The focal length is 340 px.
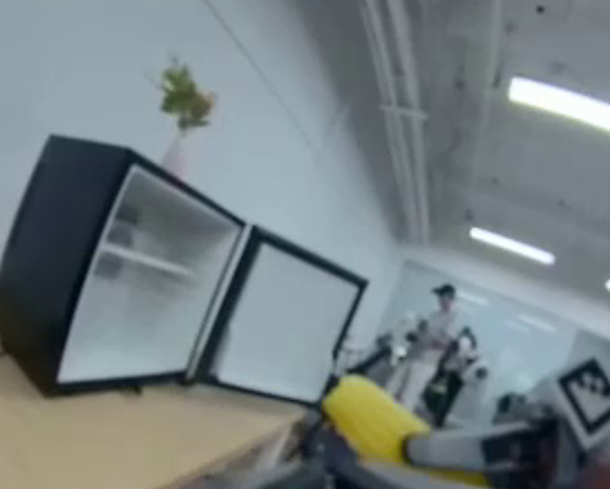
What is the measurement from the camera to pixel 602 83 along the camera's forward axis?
2.185 meters

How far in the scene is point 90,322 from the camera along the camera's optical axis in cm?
77.3

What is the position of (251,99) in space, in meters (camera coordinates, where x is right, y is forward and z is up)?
(-0.312, 1.922, 0.848)

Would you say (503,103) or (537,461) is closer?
(537,461)

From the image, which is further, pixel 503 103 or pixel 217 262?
pixel 503 103

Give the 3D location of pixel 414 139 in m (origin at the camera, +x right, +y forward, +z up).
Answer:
(1.037, 3.137, 1.031)

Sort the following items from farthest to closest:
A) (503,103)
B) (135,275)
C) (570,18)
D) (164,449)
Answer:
1. (503,103)
2. (570,18)
3. (135,275)
4. (164,449)

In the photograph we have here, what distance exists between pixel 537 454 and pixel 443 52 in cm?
366.7

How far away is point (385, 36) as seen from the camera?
2.159 m

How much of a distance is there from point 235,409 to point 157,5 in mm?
1561

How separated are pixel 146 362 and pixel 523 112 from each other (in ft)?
13.100

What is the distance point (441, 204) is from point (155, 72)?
4.921 metres

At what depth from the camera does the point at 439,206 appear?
534.4 centimetres

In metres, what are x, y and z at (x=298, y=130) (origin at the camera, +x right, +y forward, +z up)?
(-0.051, 2.412, 0.823)

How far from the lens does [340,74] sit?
106.02 inches

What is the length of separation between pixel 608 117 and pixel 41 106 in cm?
294.9

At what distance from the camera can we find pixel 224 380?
2.712 ft

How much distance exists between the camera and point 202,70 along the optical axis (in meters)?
1.555

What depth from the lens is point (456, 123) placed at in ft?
13.083

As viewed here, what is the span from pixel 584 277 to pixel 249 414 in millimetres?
5675

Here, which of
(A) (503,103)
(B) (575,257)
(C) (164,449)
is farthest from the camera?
(B) (575,257)

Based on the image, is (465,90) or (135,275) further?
(465,90)

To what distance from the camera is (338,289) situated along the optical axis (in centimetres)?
102.2
